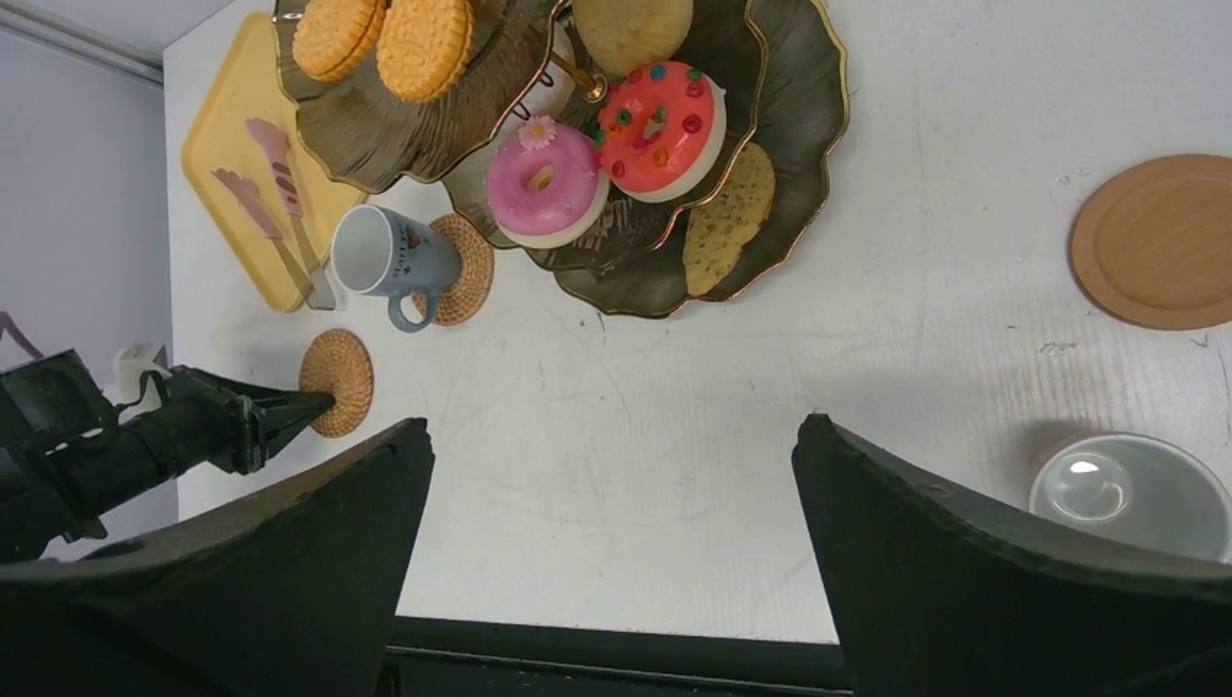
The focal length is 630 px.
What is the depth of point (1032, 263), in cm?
34.9
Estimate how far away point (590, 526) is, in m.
0.478
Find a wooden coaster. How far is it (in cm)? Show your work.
Location: (1152, 228)
Edge pixels: (1151, 161), (1151, 327)
Span in the image = 327 - 161 = 166 px
True span ~ 8.6 cm
Distance = focal length * true span / span in the image = 630 * 8.6 / 166 = 32.6 cm
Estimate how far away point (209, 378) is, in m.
0.547
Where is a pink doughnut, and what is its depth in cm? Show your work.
Location: (549, 182)
Edge pixels: (505, 232), (588, 137)
Span in the image = sqrt((588 - 505)**2 + (232 - 137)**2) = 126 px
True span ~ 6.6 cm
Distance = focal length * true span / span in the image = 630 * 6.6 / 126 = 33.0 cm
